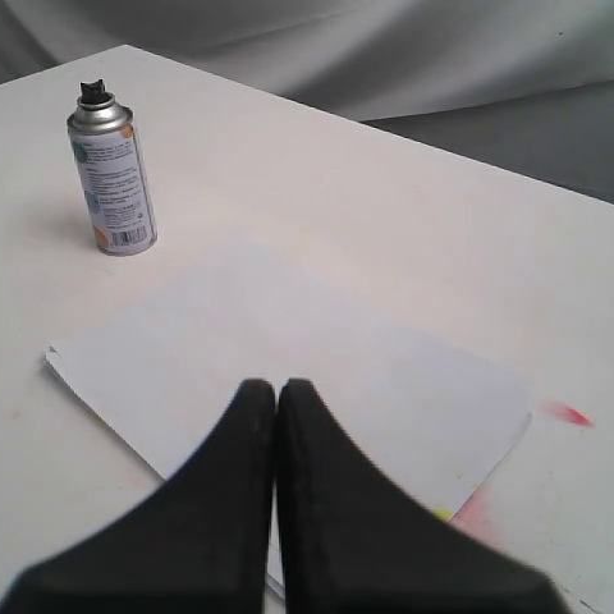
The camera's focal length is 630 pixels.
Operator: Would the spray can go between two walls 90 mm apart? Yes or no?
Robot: Yes.
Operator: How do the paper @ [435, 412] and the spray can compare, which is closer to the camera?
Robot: paper
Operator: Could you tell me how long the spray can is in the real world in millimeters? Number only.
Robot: 158
